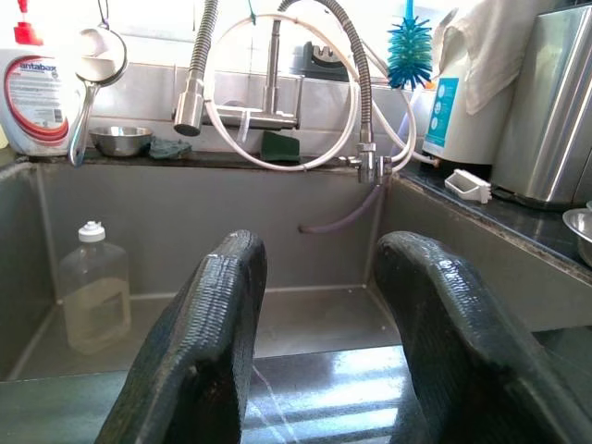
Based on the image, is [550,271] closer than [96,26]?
Yes

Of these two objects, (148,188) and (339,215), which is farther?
(339,215)

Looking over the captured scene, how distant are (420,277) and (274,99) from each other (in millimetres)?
527

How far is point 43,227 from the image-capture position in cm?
51.1

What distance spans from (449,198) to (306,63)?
1.109 ft

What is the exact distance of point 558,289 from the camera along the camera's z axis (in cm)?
32.3

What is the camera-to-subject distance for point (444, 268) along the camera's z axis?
0.071 m

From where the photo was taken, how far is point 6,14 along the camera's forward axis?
1.497ft

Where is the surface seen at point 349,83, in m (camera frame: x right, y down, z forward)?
(0.087, -0.235, 0.630)

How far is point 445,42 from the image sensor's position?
53.9 cm

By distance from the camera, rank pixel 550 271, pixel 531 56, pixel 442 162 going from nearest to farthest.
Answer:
pixel 550 271 < pixel 531 56 < pixel 442 162

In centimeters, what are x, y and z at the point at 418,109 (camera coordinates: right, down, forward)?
(20.7, -19.2, 63.4)

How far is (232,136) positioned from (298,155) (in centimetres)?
10.9

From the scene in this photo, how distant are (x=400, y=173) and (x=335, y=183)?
10.4 cm

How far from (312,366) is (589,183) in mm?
483

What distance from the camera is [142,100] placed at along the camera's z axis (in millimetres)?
556

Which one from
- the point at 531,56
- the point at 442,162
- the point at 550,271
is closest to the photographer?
the point at 550,271

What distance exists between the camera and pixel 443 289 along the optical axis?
0.066 metres

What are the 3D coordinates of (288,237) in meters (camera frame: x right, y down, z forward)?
(-0.017, 0.026, 0.616)

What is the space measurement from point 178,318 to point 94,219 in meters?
0.548

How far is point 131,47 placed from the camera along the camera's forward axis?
23.34 inches

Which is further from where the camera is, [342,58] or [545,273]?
[342,58]

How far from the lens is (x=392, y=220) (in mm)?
591
